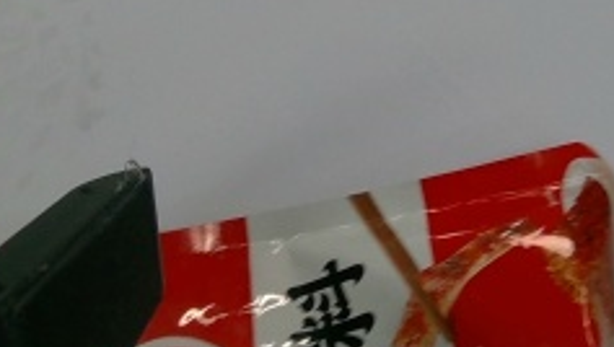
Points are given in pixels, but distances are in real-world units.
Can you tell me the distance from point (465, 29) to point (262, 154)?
0.097 m

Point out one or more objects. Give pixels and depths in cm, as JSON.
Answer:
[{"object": "packet", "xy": [423, 340], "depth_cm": 14.8}]

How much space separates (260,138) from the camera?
22.2 centimetres

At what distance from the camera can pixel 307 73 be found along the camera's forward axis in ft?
0.769

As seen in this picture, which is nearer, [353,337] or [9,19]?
[353,337]

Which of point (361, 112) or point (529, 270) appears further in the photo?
point (361, 112)

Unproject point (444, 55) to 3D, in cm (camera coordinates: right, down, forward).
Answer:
(5.6, -4.8, 22.2)

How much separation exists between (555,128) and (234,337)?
0.422 ft

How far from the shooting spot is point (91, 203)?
0.084 metres

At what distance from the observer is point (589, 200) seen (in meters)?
0.151

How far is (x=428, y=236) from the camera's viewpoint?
0.535 feet

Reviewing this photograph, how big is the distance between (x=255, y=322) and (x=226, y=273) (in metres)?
0.020

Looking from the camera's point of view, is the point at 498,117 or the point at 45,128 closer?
the point at 498,117

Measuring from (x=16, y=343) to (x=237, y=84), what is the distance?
0.611ft

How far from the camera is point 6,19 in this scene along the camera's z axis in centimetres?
30.8

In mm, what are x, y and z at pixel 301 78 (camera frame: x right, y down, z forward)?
(-2, -39, 234)

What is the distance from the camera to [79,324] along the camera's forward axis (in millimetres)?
74

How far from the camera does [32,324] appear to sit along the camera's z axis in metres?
0.065
